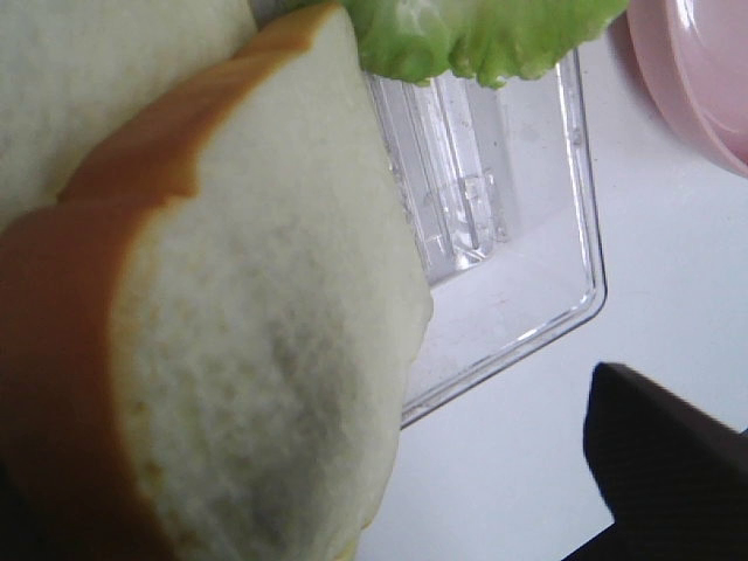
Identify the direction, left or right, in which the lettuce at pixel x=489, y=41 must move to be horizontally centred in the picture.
left
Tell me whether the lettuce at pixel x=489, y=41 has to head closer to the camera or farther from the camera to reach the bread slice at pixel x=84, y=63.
closer
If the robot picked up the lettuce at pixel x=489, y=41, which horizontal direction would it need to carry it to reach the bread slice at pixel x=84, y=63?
left
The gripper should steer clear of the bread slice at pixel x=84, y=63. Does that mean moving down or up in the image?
down
